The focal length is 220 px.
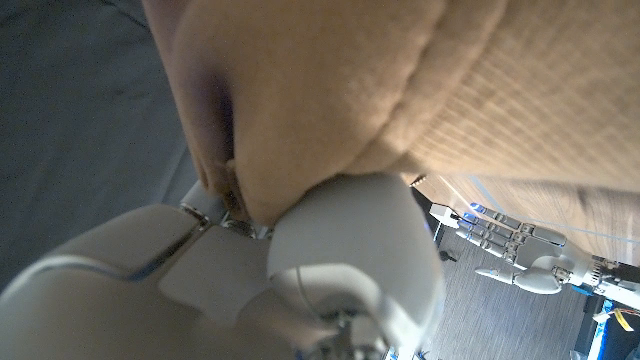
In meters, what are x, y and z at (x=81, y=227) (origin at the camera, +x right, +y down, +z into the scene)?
(-0.605, 0.101, 0.572)

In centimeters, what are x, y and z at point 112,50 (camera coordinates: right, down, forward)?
(-45.9, -28.1, 50.0)

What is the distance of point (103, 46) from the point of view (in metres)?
0.493

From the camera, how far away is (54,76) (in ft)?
1.576

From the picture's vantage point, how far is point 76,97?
50.2 centimetres

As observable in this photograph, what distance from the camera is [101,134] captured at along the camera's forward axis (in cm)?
53.5

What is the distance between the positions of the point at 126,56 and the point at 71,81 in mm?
124

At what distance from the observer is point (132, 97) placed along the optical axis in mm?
535

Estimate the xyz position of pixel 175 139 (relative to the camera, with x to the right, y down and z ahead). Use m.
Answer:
(-0.374, -0.113, 0.592)

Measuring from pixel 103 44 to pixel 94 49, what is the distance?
22 millimetres

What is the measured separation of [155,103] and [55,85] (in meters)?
0.183

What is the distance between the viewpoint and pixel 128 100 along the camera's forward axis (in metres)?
0.534

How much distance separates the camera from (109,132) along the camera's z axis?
54.0 centimetres

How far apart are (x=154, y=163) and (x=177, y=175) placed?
0.194ft

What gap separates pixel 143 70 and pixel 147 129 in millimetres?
128

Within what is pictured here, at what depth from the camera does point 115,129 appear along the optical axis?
542 millimetres

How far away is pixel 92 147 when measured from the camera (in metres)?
0.536
